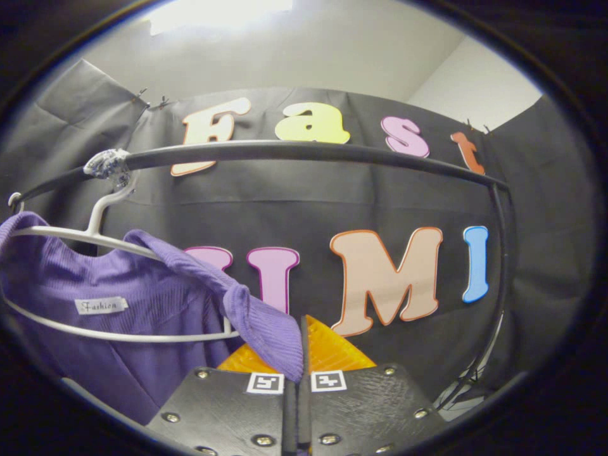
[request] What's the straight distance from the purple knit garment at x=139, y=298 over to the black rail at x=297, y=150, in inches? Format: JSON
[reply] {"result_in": 7.7}
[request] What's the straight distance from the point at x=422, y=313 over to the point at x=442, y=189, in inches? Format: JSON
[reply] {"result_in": 17.5}
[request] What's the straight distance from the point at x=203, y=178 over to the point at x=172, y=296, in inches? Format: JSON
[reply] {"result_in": 18.1}
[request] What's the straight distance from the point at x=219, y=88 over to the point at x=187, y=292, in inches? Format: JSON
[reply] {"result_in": 44.4}
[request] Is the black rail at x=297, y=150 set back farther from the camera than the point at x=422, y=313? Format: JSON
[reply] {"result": false}
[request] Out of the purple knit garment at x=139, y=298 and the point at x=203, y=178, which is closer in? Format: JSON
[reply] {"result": "purple knit garment at x=139, y=298"}
